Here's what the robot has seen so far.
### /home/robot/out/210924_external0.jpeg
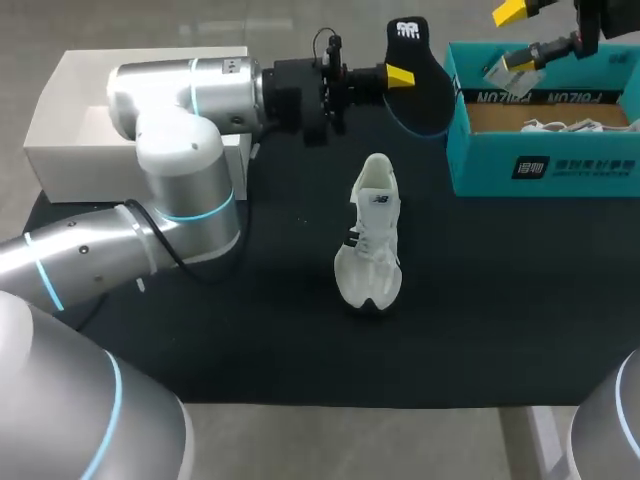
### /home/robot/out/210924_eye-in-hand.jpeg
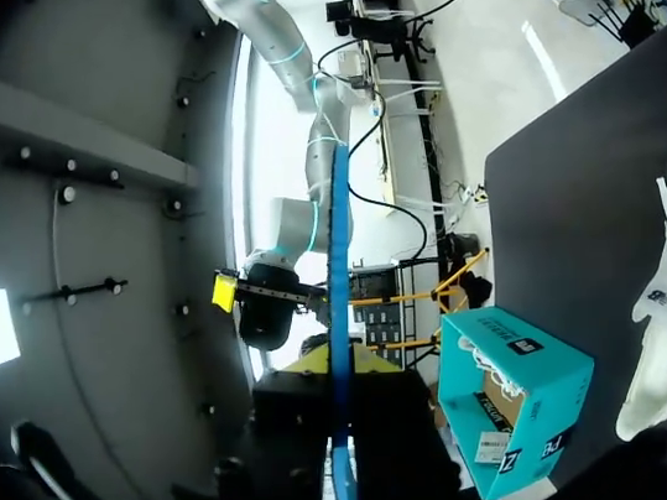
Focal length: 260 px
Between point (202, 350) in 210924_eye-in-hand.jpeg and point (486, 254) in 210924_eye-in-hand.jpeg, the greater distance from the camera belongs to point (202, 350) in 210924_eye-in-hand.jpeg.
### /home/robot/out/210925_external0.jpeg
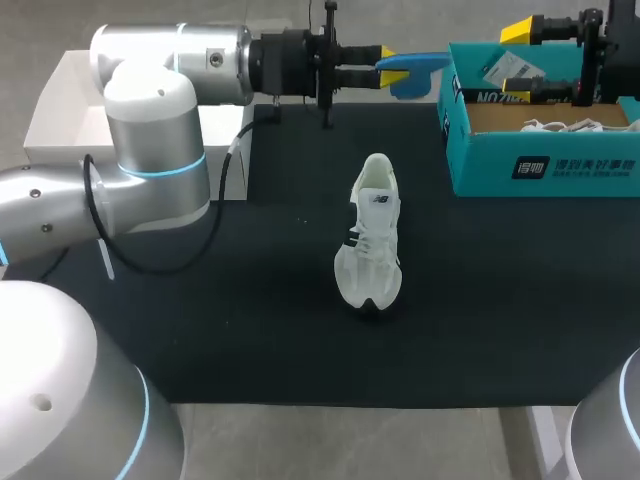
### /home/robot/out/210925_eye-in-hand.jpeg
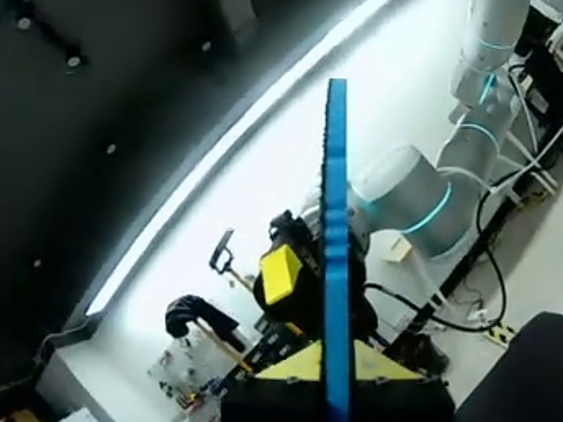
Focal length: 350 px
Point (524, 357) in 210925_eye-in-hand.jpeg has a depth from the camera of 0.49 m.
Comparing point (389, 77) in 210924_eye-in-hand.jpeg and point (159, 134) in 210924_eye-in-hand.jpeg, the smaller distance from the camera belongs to point (159, 134) in 210924_eye-in-hand.jpeg.
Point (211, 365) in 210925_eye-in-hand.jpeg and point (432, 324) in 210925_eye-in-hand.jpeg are 2.13 m apart.
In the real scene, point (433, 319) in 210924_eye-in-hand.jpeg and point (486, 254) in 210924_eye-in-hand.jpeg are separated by 1.29 m, point to point.
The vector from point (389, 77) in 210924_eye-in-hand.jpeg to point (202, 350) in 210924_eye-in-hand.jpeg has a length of 4.71 m.
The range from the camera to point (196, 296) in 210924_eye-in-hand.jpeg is 3.16 m.
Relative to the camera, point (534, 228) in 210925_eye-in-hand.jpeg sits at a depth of 2.25 m.
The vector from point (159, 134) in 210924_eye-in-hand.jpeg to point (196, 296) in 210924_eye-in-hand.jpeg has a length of 2.22 m.
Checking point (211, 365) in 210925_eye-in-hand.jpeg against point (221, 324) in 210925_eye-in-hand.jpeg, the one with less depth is point (221, 324) in 210925_eye-in-hand.jpeg.
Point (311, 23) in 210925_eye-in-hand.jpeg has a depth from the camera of 3.27 m.
